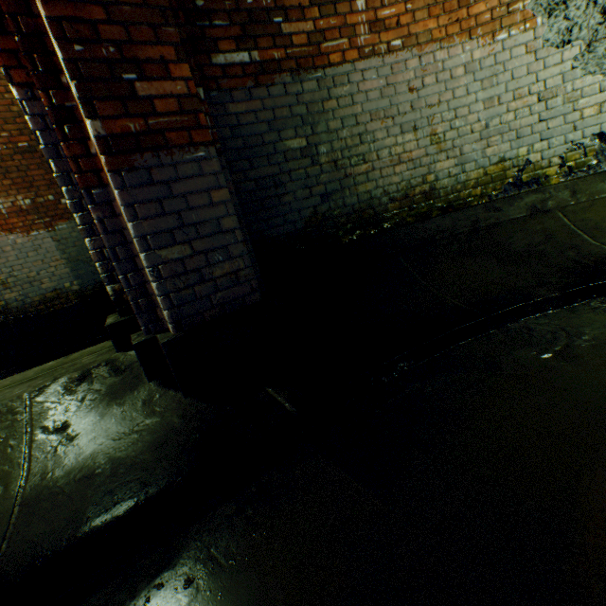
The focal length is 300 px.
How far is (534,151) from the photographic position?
3211 mm

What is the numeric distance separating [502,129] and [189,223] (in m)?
3.35

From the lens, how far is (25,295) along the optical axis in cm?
587

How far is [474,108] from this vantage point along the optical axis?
3160 mm

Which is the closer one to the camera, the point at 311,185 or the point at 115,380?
the point at 115,380

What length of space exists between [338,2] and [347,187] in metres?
1.60

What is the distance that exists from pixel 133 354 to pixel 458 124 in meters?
3.81

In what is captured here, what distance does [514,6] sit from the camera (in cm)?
287

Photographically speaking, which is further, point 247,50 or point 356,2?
point 356,2

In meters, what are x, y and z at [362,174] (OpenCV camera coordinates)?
(0.62, -1.35, 3.18)

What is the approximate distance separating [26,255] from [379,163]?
21.9 feet

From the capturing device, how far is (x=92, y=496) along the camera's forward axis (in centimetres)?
136

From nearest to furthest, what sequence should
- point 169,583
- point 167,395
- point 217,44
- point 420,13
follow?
point 169,583 < point 167,395 < point 217,44 < point 420,13

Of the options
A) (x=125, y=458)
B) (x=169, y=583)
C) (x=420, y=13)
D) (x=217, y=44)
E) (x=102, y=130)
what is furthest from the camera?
(x=420, y=13)

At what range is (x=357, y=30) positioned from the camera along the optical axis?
9.43 feet

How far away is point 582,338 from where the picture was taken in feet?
5.68

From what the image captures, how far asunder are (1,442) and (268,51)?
11.4 ft

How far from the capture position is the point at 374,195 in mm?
3258

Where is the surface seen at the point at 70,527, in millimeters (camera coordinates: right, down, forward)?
(-944, 913, 1230)

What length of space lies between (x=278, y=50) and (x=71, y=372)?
315 centimetres

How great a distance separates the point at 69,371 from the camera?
219cm

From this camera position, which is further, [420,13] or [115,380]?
[420,13]

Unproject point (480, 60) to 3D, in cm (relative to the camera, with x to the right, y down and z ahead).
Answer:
(177, -243, 303)
